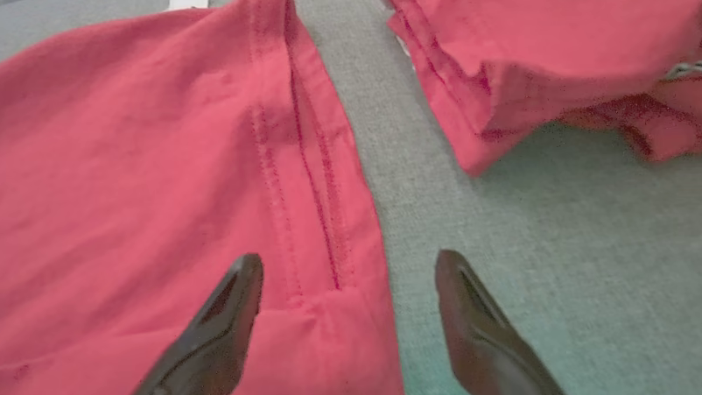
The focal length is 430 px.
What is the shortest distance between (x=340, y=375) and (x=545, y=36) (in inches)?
4.97

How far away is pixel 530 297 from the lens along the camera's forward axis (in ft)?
0.443

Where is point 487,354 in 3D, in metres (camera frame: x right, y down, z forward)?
(0.025, 0.028, 0.076)

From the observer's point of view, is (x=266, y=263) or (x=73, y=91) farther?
(x=73, y=91)

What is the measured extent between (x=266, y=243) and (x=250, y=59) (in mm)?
98

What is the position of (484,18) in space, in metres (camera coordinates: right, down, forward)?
(0.050, -0.066, 0.166)

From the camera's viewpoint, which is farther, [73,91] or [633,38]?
[73,91]

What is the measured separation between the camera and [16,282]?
0.145 metres

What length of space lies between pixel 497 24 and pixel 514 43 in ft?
0.046

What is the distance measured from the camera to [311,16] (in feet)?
0.801

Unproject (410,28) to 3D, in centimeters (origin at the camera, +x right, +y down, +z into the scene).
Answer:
(2.5, -7.0, 18.7)

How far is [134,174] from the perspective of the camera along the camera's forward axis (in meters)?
0.173

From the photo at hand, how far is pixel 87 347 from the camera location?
0.126m

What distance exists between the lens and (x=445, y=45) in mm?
173

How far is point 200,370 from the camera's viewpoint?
0.230ft

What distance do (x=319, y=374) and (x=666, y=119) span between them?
0.147m

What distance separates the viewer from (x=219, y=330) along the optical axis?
0.257 ft

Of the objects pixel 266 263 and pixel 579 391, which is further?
pixel 266 263

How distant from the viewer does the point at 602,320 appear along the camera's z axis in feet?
0.426

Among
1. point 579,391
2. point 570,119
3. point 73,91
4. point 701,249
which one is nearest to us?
point 579,391

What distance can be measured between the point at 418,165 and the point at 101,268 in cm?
12.1

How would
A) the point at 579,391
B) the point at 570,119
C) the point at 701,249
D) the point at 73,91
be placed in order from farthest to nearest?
the point at 73,91 → the point at 570,119 → the point at 701,249 → the point at 579,391

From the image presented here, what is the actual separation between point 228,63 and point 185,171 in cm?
6.2
